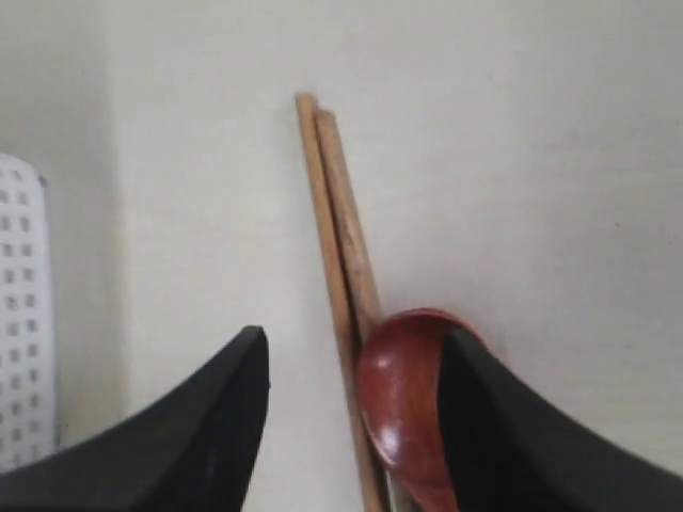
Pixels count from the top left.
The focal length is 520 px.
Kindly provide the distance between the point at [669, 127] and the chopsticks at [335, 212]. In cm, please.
Roughly 9.2 centimeters in a straight line.
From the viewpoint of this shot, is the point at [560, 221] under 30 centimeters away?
yes
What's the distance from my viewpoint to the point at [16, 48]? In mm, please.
Roughly 190 millimeters.
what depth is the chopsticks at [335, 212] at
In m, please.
It's about 0.162 meters away.
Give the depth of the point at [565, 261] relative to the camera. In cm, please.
Maybe 14.5 centimeters.
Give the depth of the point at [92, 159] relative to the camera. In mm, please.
Roughly 184 millimeters from the viewpoint.
